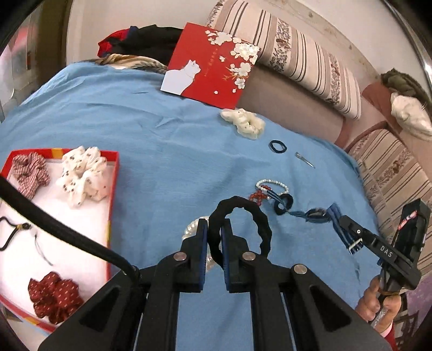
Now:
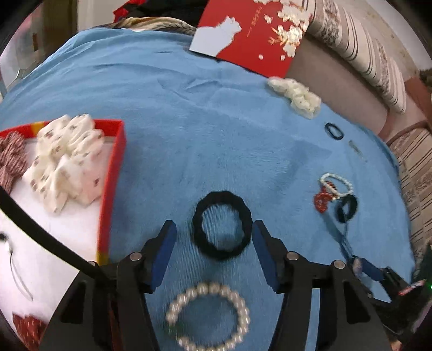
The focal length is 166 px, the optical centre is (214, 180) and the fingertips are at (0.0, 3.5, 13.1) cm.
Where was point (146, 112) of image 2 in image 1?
[129, 145]
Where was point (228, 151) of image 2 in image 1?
[181, 170]
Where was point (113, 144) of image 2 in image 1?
[113, 166]
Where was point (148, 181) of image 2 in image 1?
[134, 189]
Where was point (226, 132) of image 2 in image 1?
[182, 157]
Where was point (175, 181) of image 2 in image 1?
[149, 190]
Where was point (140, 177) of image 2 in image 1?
[129, 186]
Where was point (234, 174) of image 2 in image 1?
[184, 184]
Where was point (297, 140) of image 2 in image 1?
[236, 157]
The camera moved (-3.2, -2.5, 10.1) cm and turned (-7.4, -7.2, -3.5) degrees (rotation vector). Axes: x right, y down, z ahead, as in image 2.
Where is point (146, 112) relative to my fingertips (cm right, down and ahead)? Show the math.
Same point in image 1: (129, 145)
Lens distortion: too large to triangulate
Depth: about 17.5 cm
Right of the camera: about -8.2 cm
Down from the camera: about -8.2 cm
Offset = (right, down, depth) - fingertips = (-8.2, -8.2, 17.5) - (0.0, 3.5, 13.1) = (-8.2, -11.7, 4.4) cm
Between the fingers? no
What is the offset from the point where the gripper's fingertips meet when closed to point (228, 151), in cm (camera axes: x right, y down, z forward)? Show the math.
Same point in image 1: (181, 170)
Lens distortion: small
With the camera's turn undone = (181, 170) rotated by (7.4, 7.2, 3.5) degrees = (203, 147)
Disparity in x = 203 - 228 = -25 px
Pixels from centre = 203 - 214 = -11 px
Depth = (focal length * move right - pixels from centre * move ahead) / disparity = (166 * (-3.2) - (-11) * 10.1) / (-25) = (-531.2 - (-111.1)) / (-25) = -420.1 / (-25) = 16.8 cm
Right of the camera = (x - centre x) * depth / focal length = (228 - 214) * 16.8 / 166 = 1.4 cm
Down from the camera = (y - centre y) * depth / focal length = (151 - 180) * 16.8 / 166 = -2.9 cm
Offset = (right, down, depth) - fingertips = (1.4, -2.9, 16.8) - (0.0, 3.5, 13.1) = (1.4, -6.4, 3.7) cm
Between the fingers? no
